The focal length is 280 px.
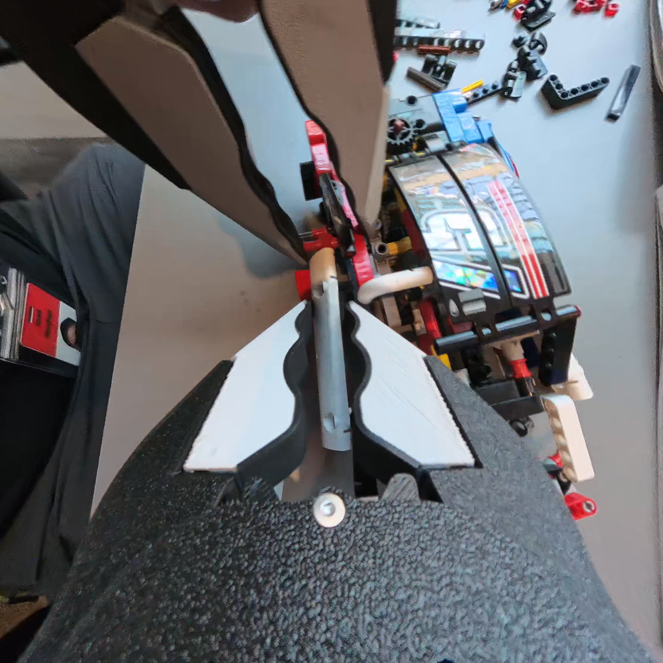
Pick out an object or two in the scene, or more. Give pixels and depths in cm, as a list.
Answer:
- black L-shaped beam (571, 93): 20.1 cm
- grey tube (332, 376): 12.9 cm
- black straight bar (624, 91): 20.4 cm

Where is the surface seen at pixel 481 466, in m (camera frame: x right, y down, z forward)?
(0.034, 0.031, 0.063)

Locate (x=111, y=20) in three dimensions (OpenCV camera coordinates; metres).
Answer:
(-0.052, -0.073, 0.066)

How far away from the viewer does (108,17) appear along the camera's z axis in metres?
0.07

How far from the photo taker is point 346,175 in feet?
0.34

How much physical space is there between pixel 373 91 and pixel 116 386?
0.21m

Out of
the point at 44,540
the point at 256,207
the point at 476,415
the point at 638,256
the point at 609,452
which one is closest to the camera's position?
the point at 476,415

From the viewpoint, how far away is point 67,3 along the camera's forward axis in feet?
0.21

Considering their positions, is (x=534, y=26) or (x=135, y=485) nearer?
(x=135, y=485)

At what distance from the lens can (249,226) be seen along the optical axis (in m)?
0.12

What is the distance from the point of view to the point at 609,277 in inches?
7.22

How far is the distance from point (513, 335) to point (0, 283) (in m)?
0.34

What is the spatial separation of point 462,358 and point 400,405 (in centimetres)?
7.1

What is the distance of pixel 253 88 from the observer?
217mm

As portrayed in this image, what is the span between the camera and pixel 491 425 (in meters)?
0.07

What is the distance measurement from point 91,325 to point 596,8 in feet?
1.70

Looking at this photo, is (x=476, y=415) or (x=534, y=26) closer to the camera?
(x=476, y=415)

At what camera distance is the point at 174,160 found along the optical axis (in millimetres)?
92
